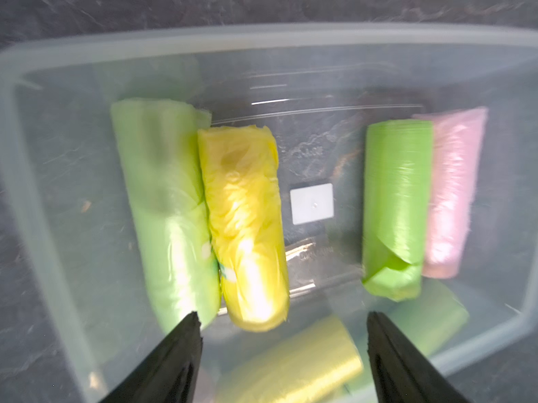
If someone denied that the pink roll @ <454, 188> is farther from the camera than the pale green roll @ <162, 198>, would they be right or wrong? Format: JSON
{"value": "wrong"}
Does the pale green roll @ <162, 198> sit sideways between the pink roll @ <454, 188> and the image's left edge? Format: JSON
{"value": "yes"}
If the pale green roll @ <162, 198> stays put and the pink roll @ <454, 188> is nudged sideways toward it, is the pink roll @ <454, 188> nudged right or left? Format: JSON
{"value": "left"}
